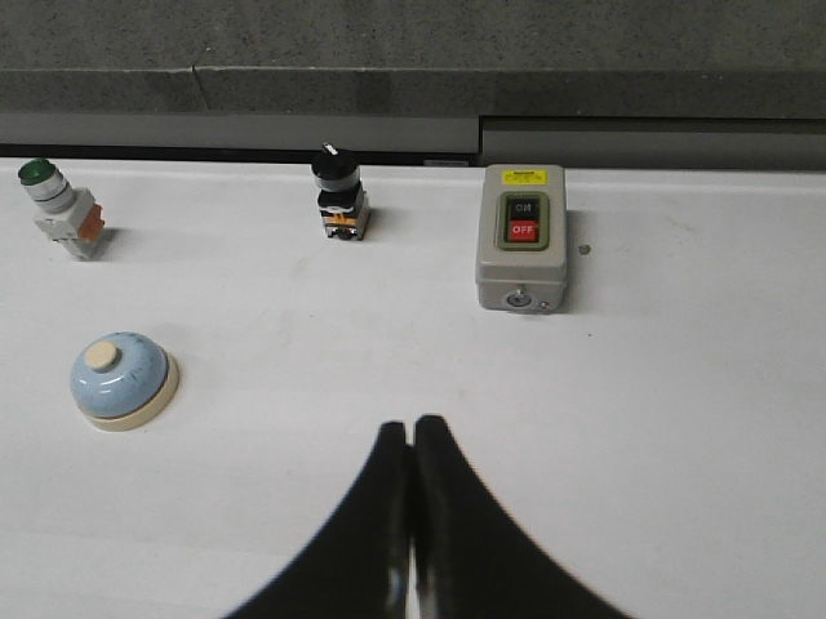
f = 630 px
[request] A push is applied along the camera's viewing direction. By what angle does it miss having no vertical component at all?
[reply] About 52 deg
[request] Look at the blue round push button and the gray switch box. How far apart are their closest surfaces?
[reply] About 21 centimeters
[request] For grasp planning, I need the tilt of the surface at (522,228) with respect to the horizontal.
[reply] About 3 deg
